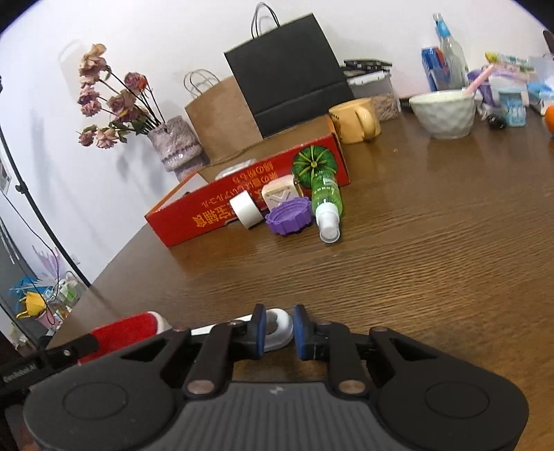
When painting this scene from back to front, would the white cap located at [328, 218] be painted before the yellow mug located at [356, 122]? no
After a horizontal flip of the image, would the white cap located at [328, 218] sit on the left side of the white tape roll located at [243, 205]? yes
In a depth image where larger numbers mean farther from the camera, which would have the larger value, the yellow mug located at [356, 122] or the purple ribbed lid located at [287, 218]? the yellow mug
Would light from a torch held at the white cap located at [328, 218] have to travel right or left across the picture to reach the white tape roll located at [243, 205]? left
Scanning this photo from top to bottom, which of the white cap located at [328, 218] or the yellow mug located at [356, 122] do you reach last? the white cap
